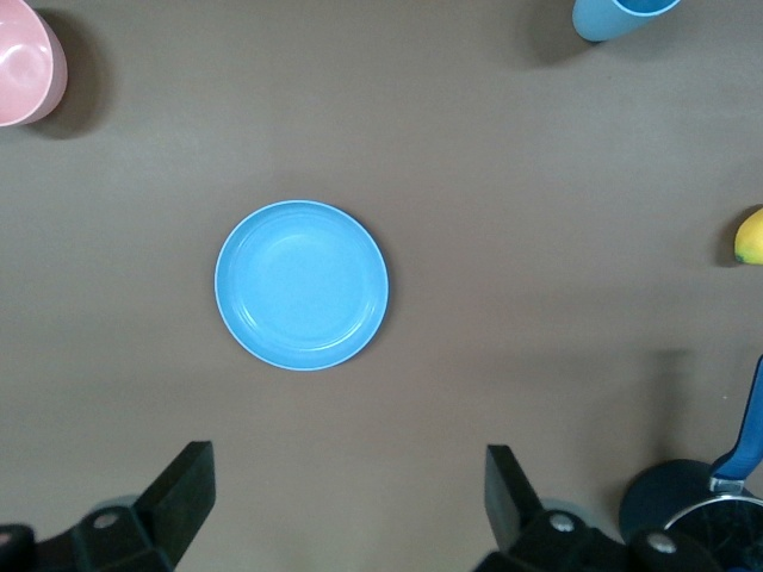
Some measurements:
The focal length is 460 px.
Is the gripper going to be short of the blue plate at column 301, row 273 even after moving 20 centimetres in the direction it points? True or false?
True.

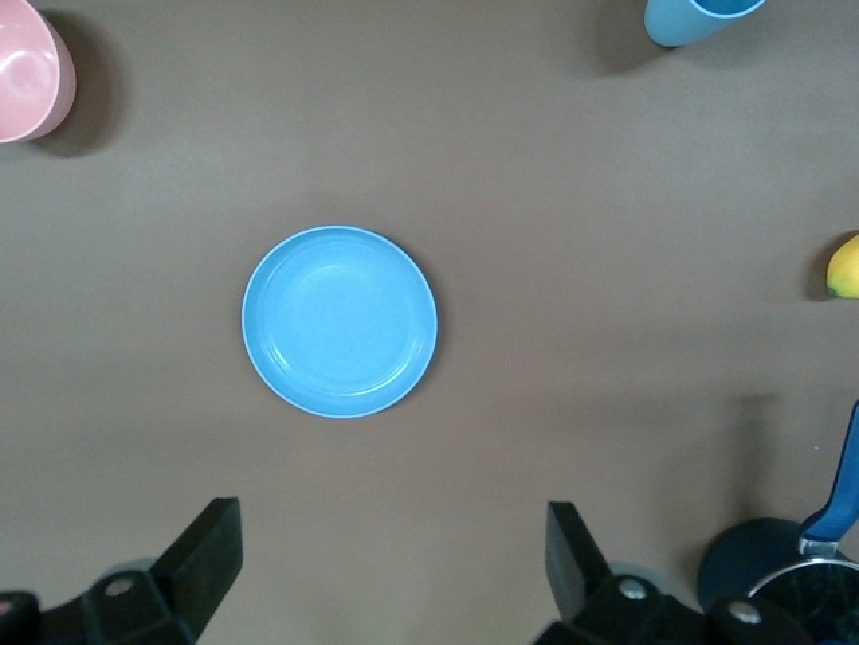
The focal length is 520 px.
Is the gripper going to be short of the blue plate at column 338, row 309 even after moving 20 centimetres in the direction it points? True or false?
True.

